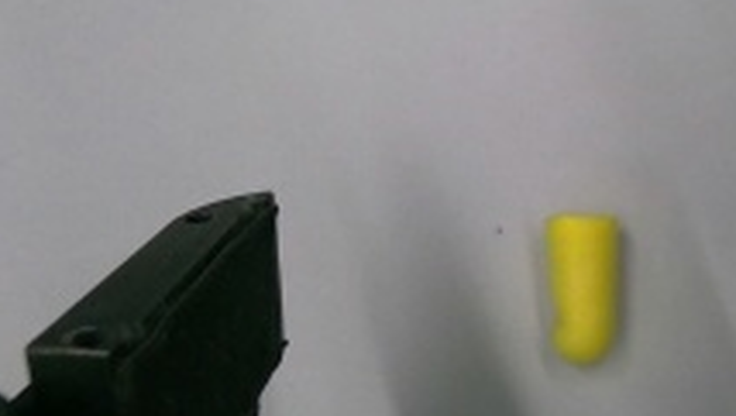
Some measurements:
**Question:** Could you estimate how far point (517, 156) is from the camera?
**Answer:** 5.4in

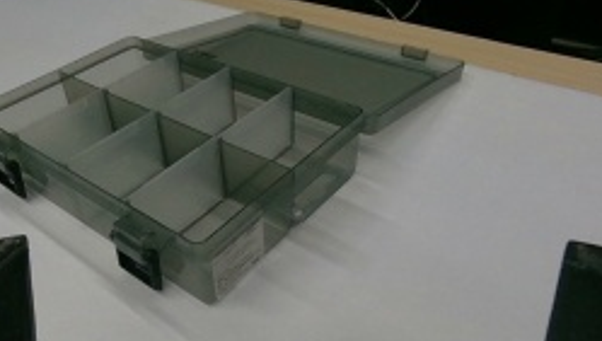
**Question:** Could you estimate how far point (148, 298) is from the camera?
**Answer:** 9.3in

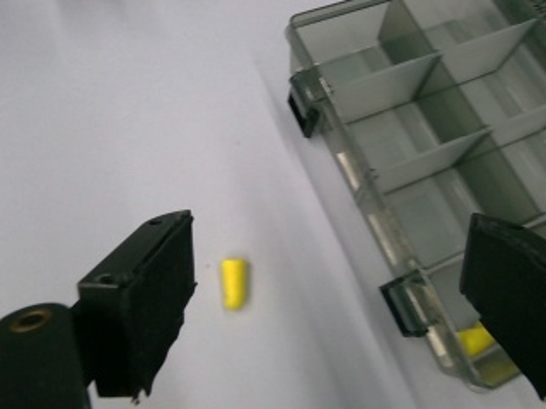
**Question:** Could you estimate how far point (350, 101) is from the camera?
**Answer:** 7.7in

